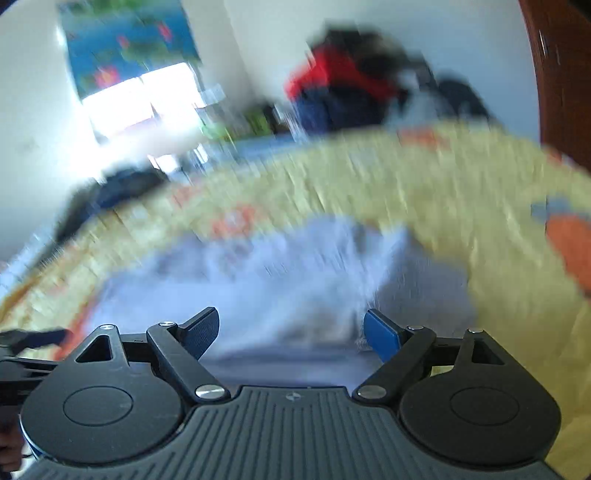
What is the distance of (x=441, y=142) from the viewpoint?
1.561 ft

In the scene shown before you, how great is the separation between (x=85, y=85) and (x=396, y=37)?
239.6cm

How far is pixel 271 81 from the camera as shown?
236.3cm

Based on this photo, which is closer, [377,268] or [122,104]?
[377,268]

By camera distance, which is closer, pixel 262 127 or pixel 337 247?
pixel 337 247

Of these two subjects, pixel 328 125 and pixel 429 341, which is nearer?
pixel 429 341

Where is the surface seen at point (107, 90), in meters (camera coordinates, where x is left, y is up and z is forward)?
(1.507, 1.285, 1.605)

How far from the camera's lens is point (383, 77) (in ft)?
4.29

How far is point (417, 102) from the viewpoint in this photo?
1295 millimetres

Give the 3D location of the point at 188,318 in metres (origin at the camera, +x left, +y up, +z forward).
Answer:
(0.097, -0.067, 0.243)

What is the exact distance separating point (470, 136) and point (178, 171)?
1.18 m

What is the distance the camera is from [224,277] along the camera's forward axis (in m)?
0.29

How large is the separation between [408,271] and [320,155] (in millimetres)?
462

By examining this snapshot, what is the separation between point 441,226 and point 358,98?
132.8 centimetres

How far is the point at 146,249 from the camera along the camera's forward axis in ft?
1.42

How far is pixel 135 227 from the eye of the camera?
0.57 metres

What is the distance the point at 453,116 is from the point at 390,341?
5.346ft

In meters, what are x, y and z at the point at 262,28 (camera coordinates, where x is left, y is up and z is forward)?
(0.279, 2.105, 2.029)

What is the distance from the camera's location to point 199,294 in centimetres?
27.3

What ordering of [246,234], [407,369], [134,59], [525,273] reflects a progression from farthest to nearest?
[134,59] → [246,234] → [525,273] → [407,369]

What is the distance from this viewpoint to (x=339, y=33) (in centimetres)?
128.1

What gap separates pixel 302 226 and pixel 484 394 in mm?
297

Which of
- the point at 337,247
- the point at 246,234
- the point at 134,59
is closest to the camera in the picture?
the point at 337,247
